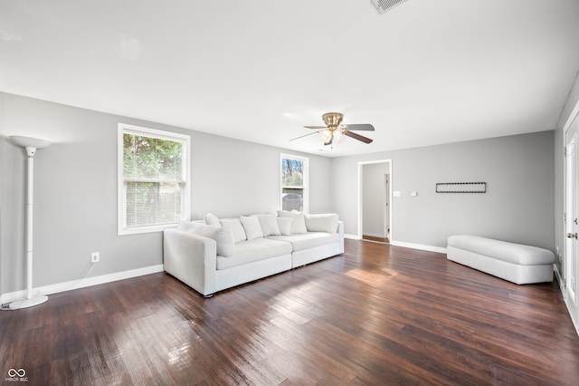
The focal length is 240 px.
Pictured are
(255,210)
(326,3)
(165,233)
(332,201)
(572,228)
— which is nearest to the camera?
(326,3)

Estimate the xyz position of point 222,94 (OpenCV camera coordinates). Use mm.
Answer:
(-782, -1138, 2824)

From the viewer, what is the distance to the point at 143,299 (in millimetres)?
2902

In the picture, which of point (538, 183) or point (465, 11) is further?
point (538, 183)

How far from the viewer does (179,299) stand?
9.61 ft

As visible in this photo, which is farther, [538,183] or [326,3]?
[538,183]

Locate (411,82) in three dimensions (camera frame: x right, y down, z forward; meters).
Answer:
(1.25, -1.13, 2.49)

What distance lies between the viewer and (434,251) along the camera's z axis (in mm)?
5438

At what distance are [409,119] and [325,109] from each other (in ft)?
4.54

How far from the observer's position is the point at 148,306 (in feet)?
8.93

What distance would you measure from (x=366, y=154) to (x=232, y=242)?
4.72 m

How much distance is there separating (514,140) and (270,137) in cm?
459

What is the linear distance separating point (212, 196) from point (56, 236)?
2154 mm

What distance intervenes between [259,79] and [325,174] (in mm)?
5003

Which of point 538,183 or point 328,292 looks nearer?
point 328,292

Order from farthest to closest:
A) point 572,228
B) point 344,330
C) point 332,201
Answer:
point 332,201, point 572,228, point 344,330

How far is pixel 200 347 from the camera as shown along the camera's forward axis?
201 cm

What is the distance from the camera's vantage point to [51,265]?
119 inches

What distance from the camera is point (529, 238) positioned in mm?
4355

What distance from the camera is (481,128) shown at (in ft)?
13.5

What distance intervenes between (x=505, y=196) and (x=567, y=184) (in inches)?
69.1

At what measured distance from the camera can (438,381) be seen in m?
1.65

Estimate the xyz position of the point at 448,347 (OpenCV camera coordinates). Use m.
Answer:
(1.31, 1.28, 2.02)
